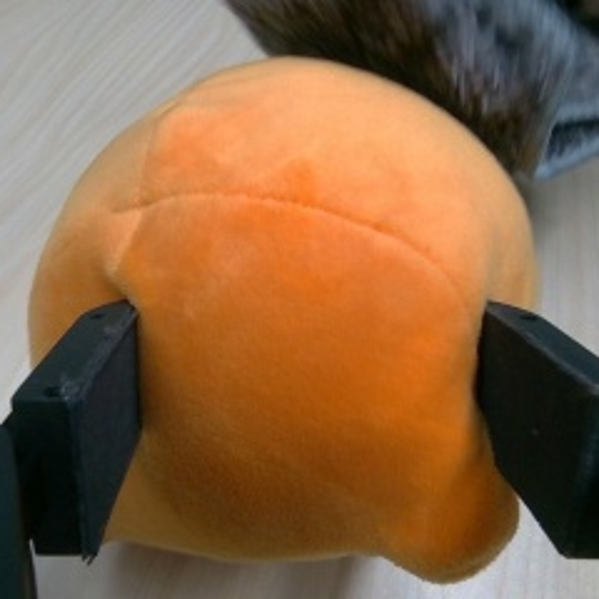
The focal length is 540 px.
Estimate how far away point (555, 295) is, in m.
0.224
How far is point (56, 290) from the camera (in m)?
0.099
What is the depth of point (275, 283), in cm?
8.1
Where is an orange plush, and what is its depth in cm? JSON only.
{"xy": [290, 310], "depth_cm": 8.1}
